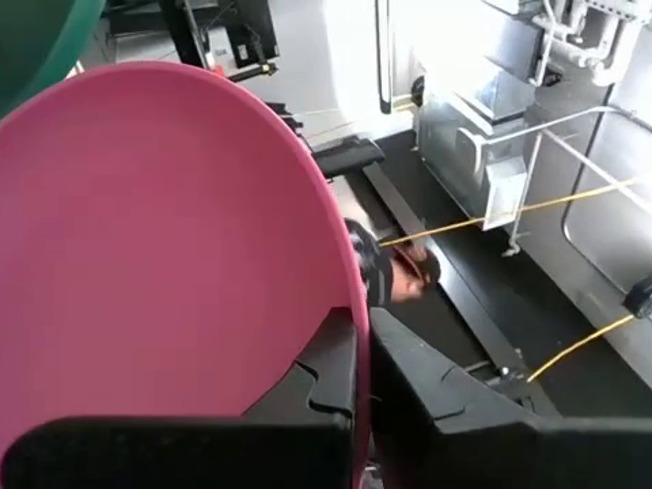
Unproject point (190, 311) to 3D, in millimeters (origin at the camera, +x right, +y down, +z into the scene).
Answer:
(-43, 21, 137)

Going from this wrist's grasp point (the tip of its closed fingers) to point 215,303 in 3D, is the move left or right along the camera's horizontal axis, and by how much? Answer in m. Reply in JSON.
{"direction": "left", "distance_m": 0.040}

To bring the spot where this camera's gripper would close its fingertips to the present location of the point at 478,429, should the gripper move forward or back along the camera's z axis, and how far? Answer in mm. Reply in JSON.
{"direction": "back", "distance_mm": 63}

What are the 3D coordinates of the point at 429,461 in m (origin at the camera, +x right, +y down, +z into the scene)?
(0.014, 0.029, 0.058)

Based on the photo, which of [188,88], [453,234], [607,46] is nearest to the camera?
[188,88]

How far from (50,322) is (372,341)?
0.391ft

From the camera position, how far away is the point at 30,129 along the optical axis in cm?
13.7

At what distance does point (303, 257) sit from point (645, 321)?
3524mm

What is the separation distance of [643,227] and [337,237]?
3241 millimetres

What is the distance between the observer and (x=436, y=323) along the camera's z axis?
353.6 centimetres

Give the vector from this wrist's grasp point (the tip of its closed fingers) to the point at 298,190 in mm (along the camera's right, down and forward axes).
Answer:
(-14, -35, 12)

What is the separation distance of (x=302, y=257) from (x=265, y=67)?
3026mm

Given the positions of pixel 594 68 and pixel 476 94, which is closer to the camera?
pixel 594 68

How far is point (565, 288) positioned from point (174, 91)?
13.097 feet

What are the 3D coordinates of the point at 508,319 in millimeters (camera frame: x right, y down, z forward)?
(1438, 597, 3509)

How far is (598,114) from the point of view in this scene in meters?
2.75

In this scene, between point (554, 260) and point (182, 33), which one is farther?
point (554, 260)

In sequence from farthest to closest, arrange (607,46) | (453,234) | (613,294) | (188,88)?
(453,234), (613,294), (607,46), (188,88)

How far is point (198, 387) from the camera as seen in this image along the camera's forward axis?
0.434ft

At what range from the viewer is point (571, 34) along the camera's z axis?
95.19 inches

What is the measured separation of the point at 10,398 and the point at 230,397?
0.261 feet

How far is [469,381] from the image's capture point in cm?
6.7

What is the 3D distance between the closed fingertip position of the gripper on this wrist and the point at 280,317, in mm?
26

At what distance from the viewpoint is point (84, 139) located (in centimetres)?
14.0

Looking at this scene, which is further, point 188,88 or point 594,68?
point 594,68

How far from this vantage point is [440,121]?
397.9cm

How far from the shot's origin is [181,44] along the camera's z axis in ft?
9.35
